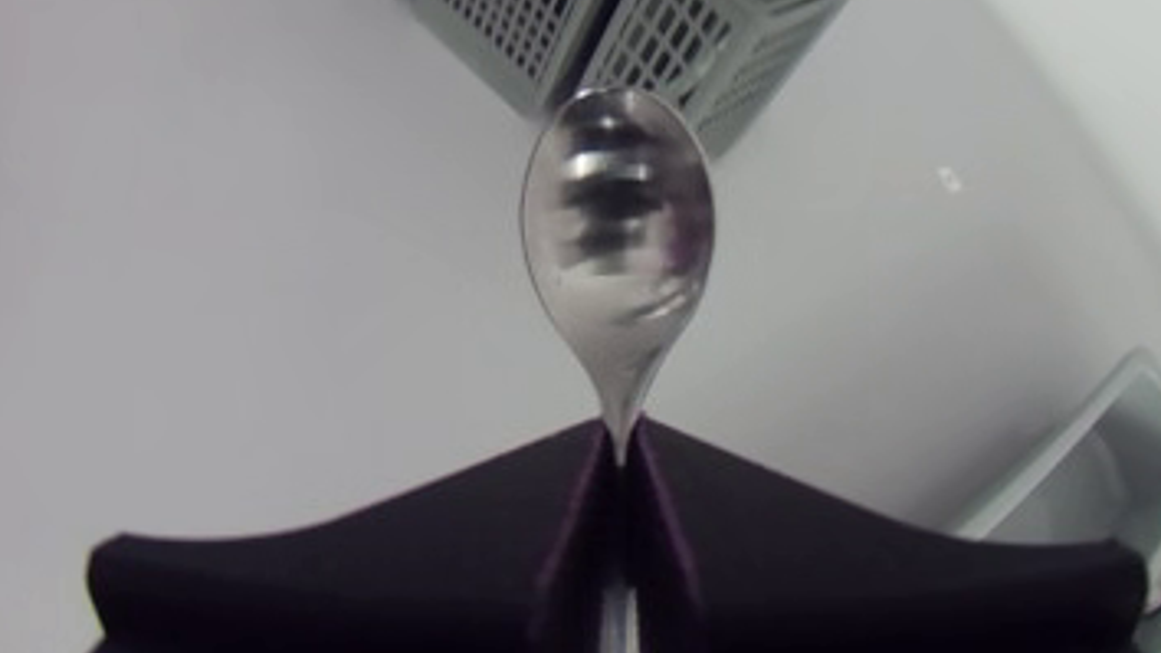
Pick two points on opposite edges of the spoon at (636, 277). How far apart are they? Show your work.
Real size ≈ 2.3 cm
Endpoints: (532, 277), (706, 277)
Size in pixels = 706 − 532 = 174 px
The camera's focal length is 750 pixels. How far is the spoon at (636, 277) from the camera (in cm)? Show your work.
Depth = focal length × real size ÷ size in pixels = 750 × 2.3 ÷ 174 = 9.9 cm
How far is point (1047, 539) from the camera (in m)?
0.312
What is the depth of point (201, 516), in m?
0.192
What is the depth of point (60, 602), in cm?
15.5
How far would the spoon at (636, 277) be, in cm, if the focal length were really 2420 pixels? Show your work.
Depth = focal length × real size ÷ size in pixels = 2420 × 2.3 ÷ 174 = 32.0 cm
